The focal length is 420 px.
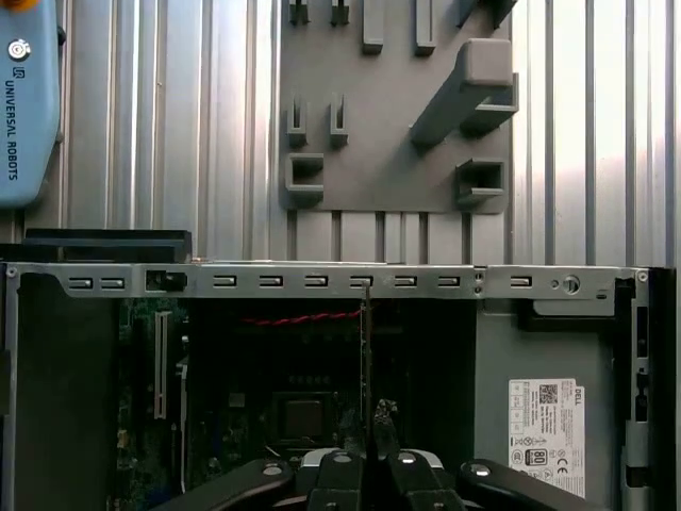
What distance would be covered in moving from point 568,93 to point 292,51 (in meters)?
0.258

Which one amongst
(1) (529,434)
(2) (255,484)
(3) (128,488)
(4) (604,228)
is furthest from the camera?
(4) (604,228)

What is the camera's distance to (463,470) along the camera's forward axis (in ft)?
0.356

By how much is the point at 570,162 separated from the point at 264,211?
286 mm

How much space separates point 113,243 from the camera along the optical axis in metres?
0.232

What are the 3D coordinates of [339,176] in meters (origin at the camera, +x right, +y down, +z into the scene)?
(0.001, -0.075, 0.373)

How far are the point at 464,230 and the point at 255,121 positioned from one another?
211 millimetres

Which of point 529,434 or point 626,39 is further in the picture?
point 626,39

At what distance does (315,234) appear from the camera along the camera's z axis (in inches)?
14.77

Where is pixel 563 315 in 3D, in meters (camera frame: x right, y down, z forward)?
(0.116, 0.028, 0.217)

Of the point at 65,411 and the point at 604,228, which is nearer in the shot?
the point at 65,411

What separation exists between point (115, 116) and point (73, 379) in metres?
0.223

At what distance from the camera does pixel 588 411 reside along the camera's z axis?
22.7cm

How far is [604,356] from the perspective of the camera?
0.748 ft

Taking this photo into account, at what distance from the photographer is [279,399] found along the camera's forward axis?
355 millimetres

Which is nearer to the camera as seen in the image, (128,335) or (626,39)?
(128,335)

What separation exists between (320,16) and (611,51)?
27.5cm

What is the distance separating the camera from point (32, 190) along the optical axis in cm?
33.3

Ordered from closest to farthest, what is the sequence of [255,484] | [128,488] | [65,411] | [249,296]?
[255,484] < [249,296] < [65,411] < [128,488]

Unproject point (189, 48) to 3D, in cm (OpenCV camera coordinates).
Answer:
(-13.2, -18.9, 37.2)

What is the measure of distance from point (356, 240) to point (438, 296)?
0.173m

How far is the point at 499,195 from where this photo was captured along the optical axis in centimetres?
34.5

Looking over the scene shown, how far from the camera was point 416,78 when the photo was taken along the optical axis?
0.376 m
